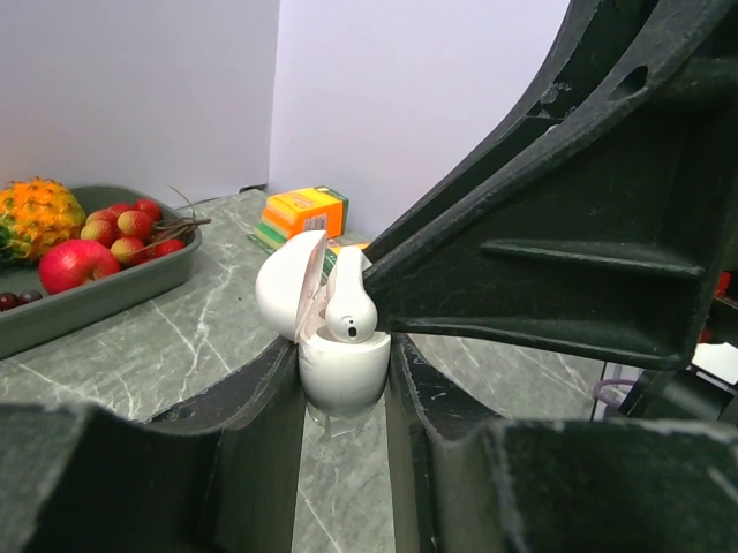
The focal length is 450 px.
Input: how far apart the white charging case @ [343, 366] and the spot at [650, 182]
Answer in m.
Output: 0.08 m
Input: how far apart the spot at [152, 336] and the spot at [510, 107]
Answer in m.
Output: 0.57 m
Input: how far apart the spot at [103, 206] and the spot at [490, 74]
Answer in m.
Output: 0.61 m
Input: how far apart the spot at [123, 142] and the spot at [331, 89]
Answer in m.
Output: 0.35 m
Input: The spot at [490, 74]: less than 0.39 m from camera? Return a boolean.
Output: False
Input: closest to cam between the spot at [331, 89] and the white charging case @ [343, 366]?
Output: The white charging case @ [343, 366]
Input: closer one? the spot at [650, 182] / the spot at [123, 142]
Output: The spot at [650, 182]
